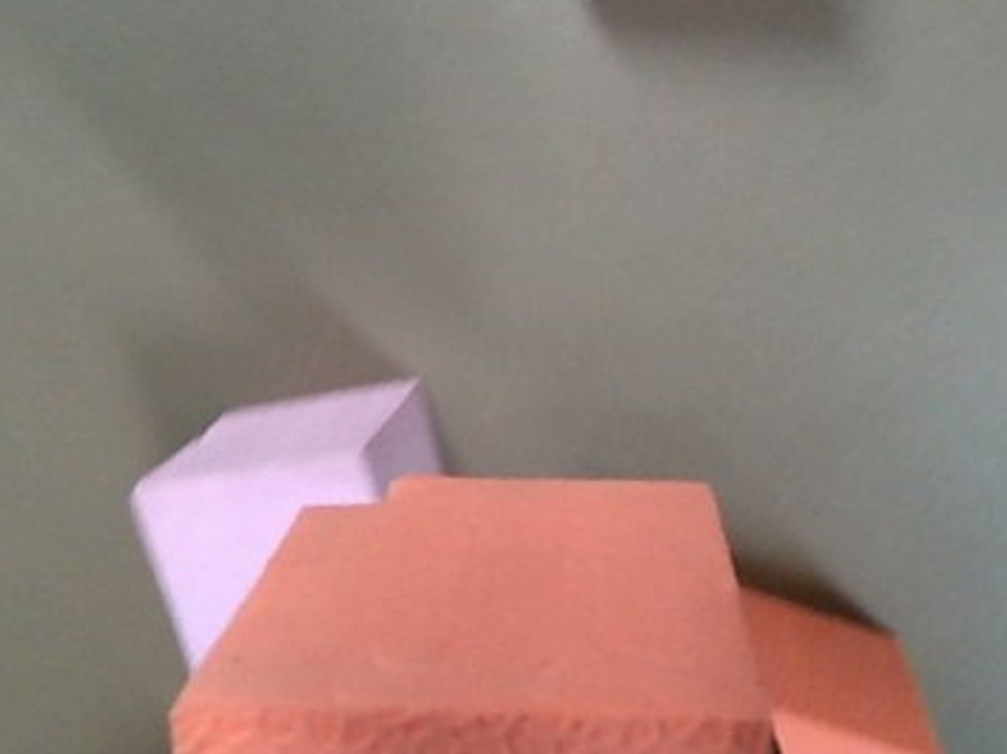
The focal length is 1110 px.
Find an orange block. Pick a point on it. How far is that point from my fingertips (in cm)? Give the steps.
Where the fingertips would meet: at (503, 750), depth ≈ 16.4 cm
Orange block: at (470, 741), depth ≈ 11.0 cm
Forward = object depth - fingertip depth = 11.0 - 16.4 = -5.4 cm
Right of the fingertips ≈ 0.0 cm
Down from the fingertips ≈ -2.1 cm
Total distance = sqrt(forward^2 + right^2 + down^2) = sqrt((-5.4)^2 + 0.0^2 + (-2.1)^2) = 5.8 cm
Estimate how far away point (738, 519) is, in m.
0.316
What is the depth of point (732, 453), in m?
0.312
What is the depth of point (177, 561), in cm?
26.8
